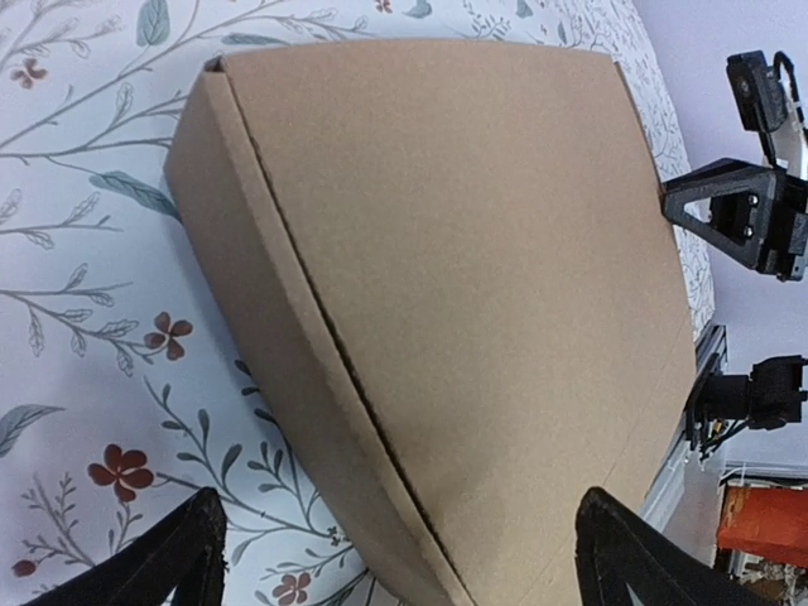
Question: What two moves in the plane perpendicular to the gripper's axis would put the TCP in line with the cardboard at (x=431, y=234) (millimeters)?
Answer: 7 right; 55 up

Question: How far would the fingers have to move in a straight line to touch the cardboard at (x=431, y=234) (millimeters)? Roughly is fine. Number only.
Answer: 71

